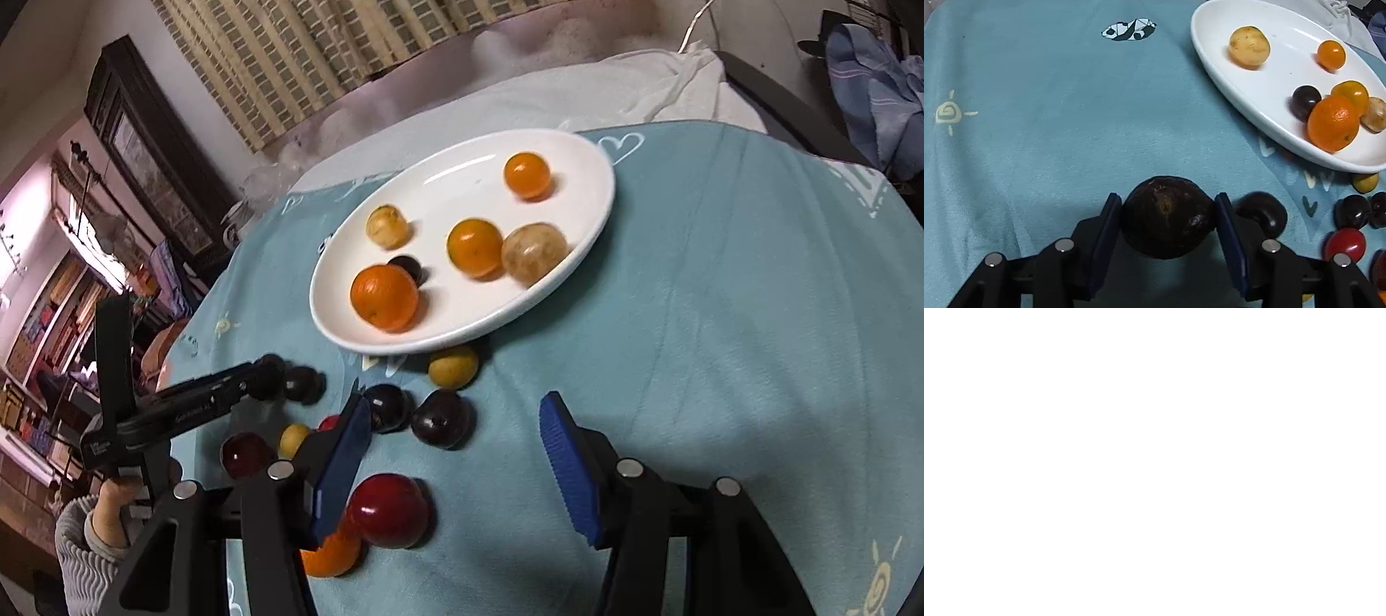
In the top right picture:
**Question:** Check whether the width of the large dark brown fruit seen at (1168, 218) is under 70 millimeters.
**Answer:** yes

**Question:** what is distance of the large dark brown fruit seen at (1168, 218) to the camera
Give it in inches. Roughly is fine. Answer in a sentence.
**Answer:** The large dark brown fruit seen at (1168, 218) appears at a camera distance of 4 inches.

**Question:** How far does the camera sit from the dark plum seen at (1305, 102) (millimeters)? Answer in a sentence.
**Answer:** The dark plum seen at (1305, 102) sits 178 millimeters from the camera.

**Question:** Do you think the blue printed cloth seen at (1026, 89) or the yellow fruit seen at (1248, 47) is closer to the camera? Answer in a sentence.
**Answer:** Checking the blue printed cloth seen at (1026, 89) against the yellow fruit seen at (1248, 47), the one with less depth is the blue printed cloth.

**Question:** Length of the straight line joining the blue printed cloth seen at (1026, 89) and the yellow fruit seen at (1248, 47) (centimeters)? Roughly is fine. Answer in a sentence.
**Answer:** The blue printed cloth seen at (1026, 89) and the yellow fruit seen at (1248, 47) sit about 19 centimeters from each other.

